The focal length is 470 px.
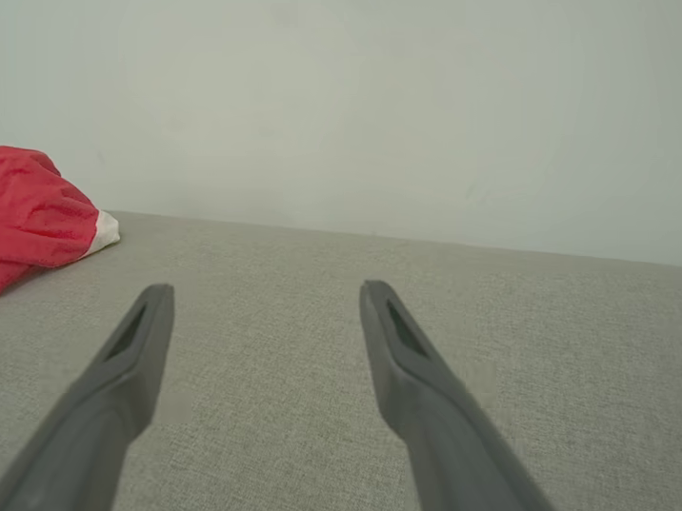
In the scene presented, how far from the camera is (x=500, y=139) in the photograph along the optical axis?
1.865 ft

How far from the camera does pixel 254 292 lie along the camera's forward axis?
35.2 cm

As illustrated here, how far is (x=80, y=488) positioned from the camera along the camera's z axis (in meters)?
0.059

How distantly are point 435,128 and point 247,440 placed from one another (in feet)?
1.514

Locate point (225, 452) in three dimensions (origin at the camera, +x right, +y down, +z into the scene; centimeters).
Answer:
(-5.7, 9.9, 22.2)

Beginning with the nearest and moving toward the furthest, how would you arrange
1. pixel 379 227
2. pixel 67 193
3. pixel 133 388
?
1. pixel 133 388
2. pixel 67 193
3. pixel 379 227

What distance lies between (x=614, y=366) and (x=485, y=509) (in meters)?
0.252

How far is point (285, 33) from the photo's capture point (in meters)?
0.596

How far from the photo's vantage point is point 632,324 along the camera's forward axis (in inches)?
12.23

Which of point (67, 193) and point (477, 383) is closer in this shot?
point (477, 383)

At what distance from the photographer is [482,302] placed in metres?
0.339

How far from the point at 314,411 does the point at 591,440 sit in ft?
0.433

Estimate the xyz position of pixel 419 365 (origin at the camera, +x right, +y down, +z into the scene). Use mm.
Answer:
(14, 20, 87)

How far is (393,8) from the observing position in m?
0.550

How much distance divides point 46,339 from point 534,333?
330 millimetres

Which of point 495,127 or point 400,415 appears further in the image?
point 495,127

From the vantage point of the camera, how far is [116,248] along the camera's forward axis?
447 mm

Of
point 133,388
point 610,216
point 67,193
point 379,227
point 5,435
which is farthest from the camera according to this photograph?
point 379,227

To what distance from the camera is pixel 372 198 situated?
0.644 m

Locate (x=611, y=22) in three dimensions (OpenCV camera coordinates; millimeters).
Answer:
(263, -227, 497)

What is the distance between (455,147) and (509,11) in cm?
14.7

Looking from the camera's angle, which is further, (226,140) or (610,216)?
(226,140)

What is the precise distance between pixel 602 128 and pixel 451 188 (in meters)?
0.165
